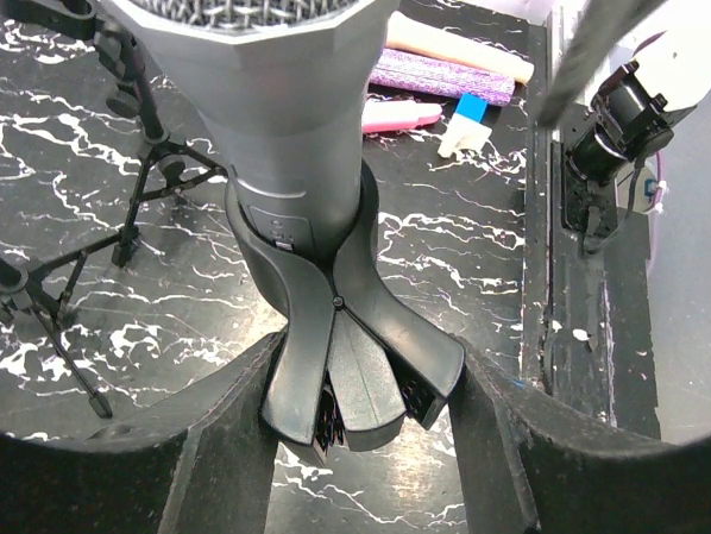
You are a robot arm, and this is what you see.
**Question:** Looking down from my wrist, is the tripod at column 73, row 18 off to my left? (Y/N)
**Answer:** Y.

**Question:** Moving forward 9.4cm along where it's aimed, does the hand stay short of the tripod at column 73, row 18? (Y/N)
**Answer:** Y.

